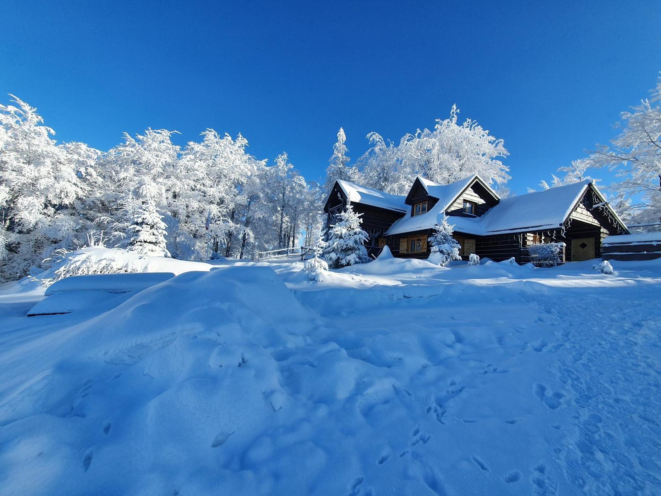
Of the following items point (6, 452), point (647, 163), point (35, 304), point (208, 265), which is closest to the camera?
point (6, 452)

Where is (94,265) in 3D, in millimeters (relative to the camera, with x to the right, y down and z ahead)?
(-7285, 525, 7922)

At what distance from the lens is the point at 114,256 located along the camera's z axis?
27.1 feet

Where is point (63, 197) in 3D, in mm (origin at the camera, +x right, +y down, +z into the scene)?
(-18894, -3587, 18156)

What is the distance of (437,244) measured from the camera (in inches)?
587

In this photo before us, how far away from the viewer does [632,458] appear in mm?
1863

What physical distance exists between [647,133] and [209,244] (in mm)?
33413

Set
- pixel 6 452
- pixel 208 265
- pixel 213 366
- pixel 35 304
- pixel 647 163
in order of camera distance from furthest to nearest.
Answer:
pixel 647 163
pixel 208 265
pixel 35 304
pixel 213 366
pixel 6 452

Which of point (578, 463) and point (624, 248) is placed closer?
point (578, 463)

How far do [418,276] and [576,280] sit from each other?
4698 mm

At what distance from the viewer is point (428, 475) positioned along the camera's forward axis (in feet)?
5.99

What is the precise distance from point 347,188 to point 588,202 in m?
16.1

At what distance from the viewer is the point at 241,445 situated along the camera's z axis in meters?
2.02

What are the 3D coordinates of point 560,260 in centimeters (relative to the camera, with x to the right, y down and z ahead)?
(1251, 68, 1400)

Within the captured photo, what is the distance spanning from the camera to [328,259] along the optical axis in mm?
16125

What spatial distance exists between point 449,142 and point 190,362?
2985cm

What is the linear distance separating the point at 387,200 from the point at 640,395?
1987 centimetres

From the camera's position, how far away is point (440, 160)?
2625 cm

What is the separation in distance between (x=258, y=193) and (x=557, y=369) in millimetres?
28398

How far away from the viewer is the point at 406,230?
18.6 metres

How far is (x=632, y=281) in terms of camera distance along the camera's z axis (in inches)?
291

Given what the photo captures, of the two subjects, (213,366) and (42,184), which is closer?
(213,366)

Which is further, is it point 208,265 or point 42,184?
point 42,184
